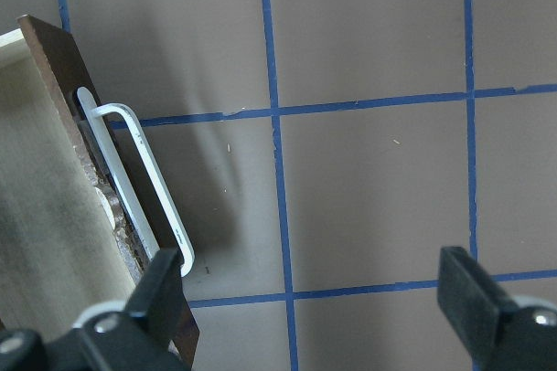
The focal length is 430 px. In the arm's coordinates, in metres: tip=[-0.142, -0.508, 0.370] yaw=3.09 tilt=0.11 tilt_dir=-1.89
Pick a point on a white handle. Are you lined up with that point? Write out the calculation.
White handle: at (94, 112)
Spot straight below the gripper: (286, 157)
Gap right in the image ≈ -0.162 m
Gap up in the image ≈ 0.058 m
Image right, in the arm's axes = (cos(yaw), sin(yaw)) = (cos(3.09), sin(3.09)) = (-0.999, 0.052)
Image up, in the arm's axes = (-sin(yaw), cos(yaw)) = (-0.052, -0.999)
Move = gap right × image right + gap up × image up = -0.162 × (-0.999, 0.052) + 0.058 × (-0.052, -0.999) = (0.159, -0.066) m
Target = tip + move = (-0.142, -0.508) + (0.159, -0.066) = (0.017, -0.574) m
Distance to move = √(0.159² + (-0.066)²) = 0.172 m
Lined up (within 0.02 m)? 0.172 ≥ 0.02, so no
